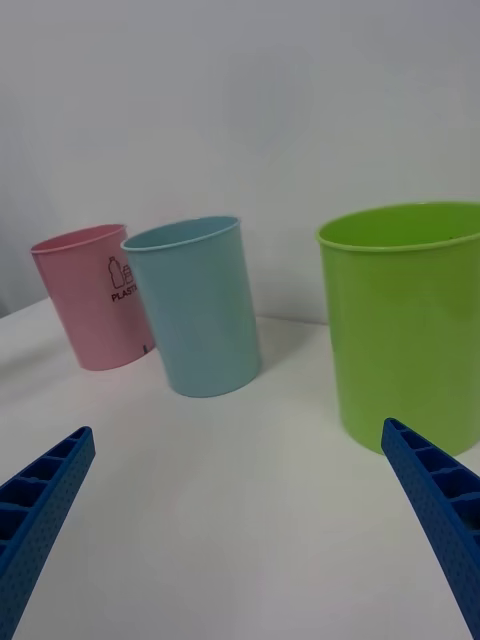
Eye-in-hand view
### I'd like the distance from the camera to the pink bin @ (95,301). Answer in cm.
It's roughly 61.6cm from the lens.

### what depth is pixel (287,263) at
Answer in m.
Approximately 0.638m.

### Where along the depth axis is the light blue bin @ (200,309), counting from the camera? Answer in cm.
The light blue bin @ (200,309) sits about 47.5cm away.

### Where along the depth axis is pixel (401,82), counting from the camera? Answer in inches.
I'd estimate 16.5in.

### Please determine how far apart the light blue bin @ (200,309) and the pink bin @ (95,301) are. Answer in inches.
Looks like 8.9in.

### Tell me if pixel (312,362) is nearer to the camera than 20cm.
no

